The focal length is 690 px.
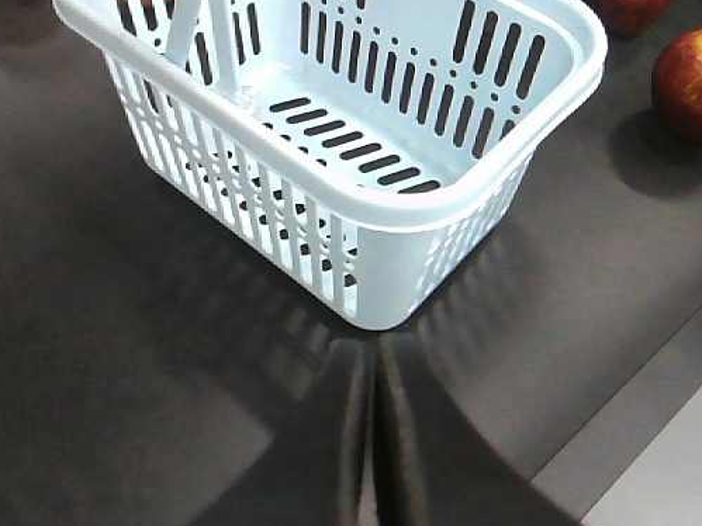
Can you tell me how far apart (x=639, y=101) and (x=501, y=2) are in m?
0.217

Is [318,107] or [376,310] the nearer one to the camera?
[376,310]

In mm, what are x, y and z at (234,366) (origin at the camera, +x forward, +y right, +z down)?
(395, -65, 57)

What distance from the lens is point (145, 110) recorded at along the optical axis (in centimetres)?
39.1

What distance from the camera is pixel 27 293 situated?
0.418m

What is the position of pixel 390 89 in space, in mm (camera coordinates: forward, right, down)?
(503, 29, -128)

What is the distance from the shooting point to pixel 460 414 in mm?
89

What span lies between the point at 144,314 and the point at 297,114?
0.623 ft

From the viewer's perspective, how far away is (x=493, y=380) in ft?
1.306

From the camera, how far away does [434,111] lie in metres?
0.467

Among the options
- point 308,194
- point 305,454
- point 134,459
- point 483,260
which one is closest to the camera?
point 305,454

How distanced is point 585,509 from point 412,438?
27.5 cm

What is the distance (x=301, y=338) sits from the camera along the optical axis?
407 millimetres

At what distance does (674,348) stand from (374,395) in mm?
304

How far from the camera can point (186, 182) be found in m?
0.426

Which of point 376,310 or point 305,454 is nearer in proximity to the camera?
point 305,454

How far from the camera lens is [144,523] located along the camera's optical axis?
34.5cm

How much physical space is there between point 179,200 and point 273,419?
0.168 m

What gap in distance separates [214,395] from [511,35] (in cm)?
26.6

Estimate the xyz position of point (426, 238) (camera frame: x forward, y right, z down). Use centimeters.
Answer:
(32.2, 3.6, -1.1)

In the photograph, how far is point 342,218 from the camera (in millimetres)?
317

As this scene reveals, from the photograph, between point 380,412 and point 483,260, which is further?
point 483,260

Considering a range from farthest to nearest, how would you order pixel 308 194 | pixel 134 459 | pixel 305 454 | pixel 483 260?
1. pixel 483 260
2. pixel 134 459
3. pixel 308 194
4. pixel 305 454
